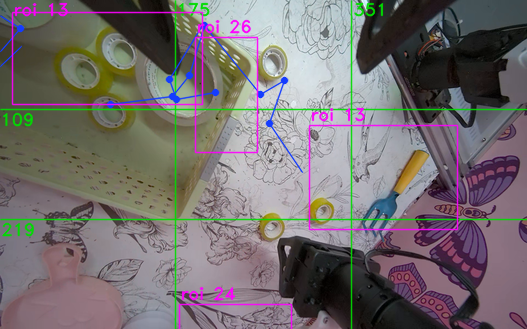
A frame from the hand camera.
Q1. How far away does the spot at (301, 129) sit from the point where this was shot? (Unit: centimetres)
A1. 33.5 centimetres

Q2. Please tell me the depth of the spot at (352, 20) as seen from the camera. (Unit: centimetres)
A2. 30.8 centimetres

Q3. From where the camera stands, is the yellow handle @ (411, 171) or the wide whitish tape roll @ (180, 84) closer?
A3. the wide whitish tape roll

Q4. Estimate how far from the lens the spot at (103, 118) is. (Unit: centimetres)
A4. 24.1 centimetres

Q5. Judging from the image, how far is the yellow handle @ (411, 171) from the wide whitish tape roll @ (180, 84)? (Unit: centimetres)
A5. 48.5 centimetres

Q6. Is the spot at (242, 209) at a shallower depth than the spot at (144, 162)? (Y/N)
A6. N

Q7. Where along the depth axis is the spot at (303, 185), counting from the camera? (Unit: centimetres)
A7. 36.8 centimetres

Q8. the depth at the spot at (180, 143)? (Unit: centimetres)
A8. 28.3 centimetres

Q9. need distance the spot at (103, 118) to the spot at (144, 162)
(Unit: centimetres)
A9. 7.0 centimetres

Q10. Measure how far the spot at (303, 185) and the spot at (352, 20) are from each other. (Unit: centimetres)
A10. 27.8 centimetres

